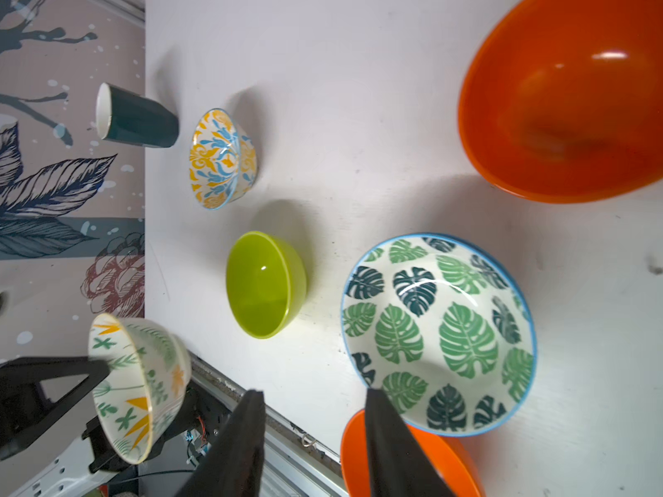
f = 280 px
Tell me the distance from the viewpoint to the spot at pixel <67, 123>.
Around 53.9 cm.
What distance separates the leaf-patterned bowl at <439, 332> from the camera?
Around 22.5 cm.
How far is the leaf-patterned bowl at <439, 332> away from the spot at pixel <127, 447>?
Around 28.4 cm.
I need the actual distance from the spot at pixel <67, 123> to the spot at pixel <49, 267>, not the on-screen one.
Around 28.2 cm.
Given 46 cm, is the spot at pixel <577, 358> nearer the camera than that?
Yes.
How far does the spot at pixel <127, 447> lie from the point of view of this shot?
Around 23.5 cm.
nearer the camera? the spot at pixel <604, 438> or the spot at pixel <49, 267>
The spot at pixel <604, 438>.
